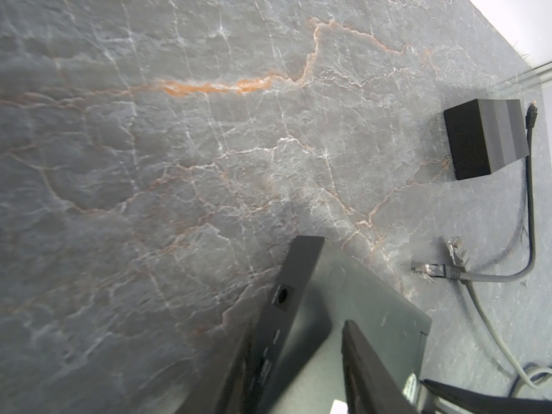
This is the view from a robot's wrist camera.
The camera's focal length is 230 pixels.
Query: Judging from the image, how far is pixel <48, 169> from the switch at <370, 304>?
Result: ~136 mm
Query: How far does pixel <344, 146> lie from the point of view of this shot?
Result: ~148 mm
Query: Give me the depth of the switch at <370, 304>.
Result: ~111 mm
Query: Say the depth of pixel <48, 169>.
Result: ~82 mm
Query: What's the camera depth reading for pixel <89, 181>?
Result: ~87 mm
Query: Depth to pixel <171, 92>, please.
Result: ~102 mm
